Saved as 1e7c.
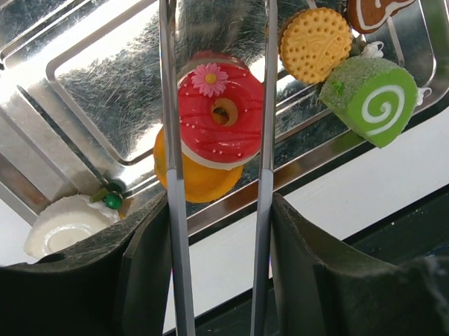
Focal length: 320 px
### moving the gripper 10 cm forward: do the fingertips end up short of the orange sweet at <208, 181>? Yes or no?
No

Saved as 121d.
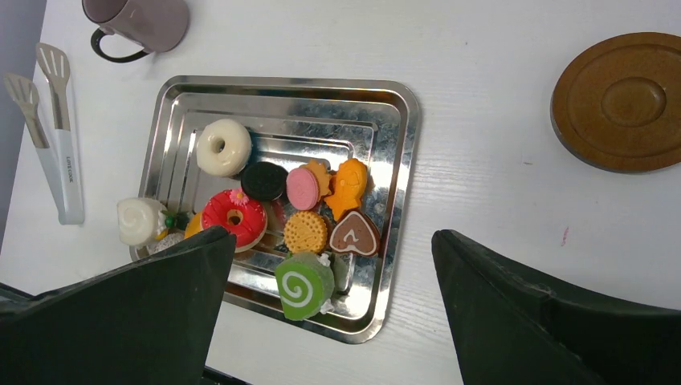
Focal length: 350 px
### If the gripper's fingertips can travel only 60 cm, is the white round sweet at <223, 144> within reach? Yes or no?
Yes

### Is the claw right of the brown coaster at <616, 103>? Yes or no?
No

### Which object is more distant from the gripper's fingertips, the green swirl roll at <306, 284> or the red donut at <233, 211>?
The red donut

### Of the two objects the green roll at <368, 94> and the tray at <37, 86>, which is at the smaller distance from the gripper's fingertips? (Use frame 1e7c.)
The green roll

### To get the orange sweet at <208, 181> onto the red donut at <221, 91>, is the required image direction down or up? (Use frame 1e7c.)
Up

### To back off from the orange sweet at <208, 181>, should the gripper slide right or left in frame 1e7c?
Right

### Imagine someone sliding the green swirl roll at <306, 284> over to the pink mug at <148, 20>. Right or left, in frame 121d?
Left

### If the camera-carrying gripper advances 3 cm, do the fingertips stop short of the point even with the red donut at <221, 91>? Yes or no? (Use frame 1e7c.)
Yes

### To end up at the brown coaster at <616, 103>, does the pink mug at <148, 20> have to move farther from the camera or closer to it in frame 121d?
Closer

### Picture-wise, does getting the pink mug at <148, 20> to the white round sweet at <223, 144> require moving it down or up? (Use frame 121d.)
Down

